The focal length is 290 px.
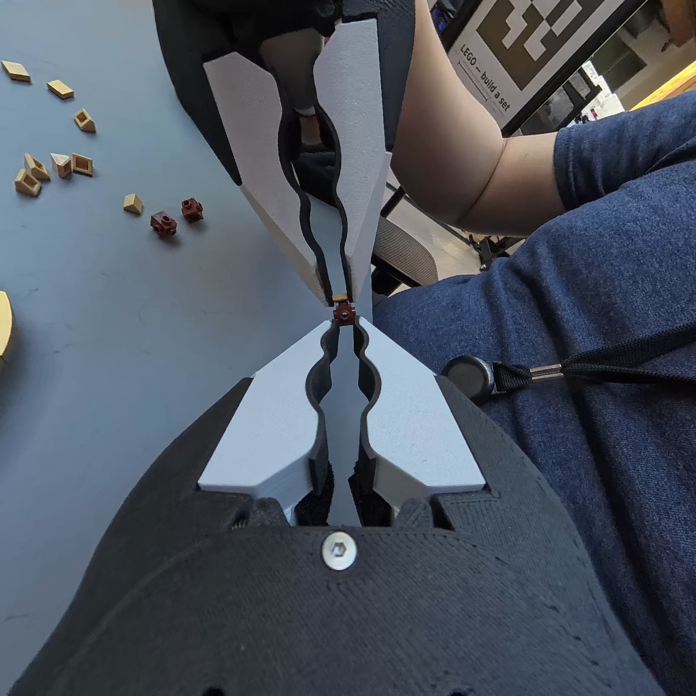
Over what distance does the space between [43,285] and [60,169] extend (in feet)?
0.210

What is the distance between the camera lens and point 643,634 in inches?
5.13

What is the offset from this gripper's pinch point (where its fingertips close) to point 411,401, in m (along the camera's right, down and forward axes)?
(0.019, 0.030, -0.067)

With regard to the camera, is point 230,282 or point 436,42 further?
point 436,42

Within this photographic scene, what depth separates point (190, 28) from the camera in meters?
0.104

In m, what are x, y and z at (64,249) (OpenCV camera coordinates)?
(-0.134, -0.046, 0.138)

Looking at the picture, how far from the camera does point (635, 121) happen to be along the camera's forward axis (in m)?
0.237

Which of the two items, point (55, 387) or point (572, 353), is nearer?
point (55, 387)

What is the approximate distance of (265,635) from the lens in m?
0.041

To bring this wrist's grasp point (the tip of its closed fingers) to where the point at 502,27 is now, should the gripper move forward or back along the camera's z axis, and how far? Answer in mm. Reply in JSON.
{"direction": "forward", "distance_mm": 390}

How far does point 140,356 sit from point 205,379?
0.101ft

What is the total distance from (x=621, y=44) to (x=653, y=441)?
24.597 ft

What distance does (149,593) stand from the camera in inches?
1.79

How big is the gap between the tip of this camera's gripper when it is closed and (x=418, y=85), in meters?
0.218

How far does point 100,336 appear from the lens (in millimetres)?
134

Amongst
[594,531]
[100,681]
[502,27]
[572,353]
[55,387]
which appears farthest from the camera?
[502,27]

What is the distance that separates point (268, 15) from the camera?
0.105m

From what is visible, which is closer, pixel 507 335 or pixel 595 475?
pixel 595 475

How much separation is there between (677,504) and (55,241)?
30.6 centimetres

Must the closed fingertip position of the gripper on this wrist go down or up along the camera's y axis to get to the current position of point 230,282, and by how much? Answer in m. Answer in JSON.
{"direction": "up", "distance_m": 0.027}

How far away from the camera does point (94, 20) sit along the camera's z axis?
19.5 centimetres

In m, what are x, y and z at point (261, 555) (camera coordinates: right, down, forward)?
(-0.015, 0.035, 0.050)

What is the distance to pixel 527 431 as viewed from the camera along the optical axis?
163 mm

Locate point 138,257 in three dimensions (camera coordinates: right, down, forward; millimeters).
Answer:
(-112, -48, 157)

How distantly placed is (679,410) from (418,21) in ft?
0.921

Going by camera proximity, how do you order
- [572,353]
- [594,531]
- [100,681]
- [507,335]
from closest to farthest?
[100,681]
[594,531]
[572,353]
[507,335]

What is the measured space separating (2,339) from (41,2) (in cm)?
22.8
